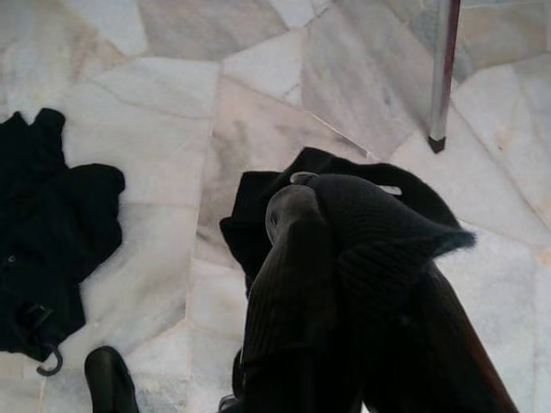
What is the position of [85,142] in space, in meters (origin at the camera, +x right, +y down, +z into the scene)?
(-0.389, -0.121, 0.706)

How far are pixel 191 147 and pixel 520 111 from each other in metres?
0.67

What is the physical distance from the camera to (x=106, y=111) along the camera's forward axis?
71.8 cm

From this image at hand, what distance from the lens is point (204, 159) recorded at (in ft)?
2.28

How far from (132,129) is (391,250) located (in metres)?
0.73

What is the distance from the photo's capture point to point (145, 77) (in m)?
0.73

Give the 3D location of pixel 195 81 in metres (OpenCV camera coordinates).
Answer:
(-0.171, -0.251, 0.726)

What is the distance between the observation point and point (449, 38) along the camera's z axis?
510 millimetres

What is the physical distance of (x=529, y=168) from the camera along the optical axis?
2.267 ft

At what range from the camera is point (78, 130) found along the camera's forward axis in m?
0.71

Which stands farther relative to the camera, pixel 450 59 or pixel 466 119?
pixel 466 119

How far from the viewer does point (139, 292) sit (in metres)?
0.65

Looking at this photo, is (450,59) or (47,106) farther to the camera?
(47,106)

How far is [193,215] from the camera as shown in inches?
26.52

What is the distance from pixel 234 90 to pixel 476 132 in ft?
1.63

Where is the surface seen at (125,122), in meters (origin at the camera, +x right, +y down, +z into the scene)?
(-0.310, -0.163, 0.712)

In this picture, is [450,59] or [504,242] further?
[504,242]

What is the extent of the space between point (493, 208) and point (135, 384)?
74.5cm

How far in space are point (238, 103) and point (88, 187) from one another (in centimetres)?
33.2

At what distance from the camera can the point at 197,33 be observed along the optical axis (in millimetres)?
746

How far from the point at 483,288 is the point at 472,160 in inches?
9.76
